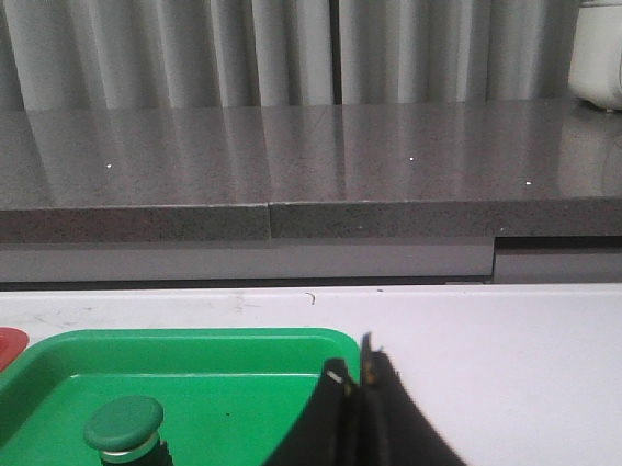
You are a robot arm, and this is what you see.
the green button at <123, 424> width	3.6 cm
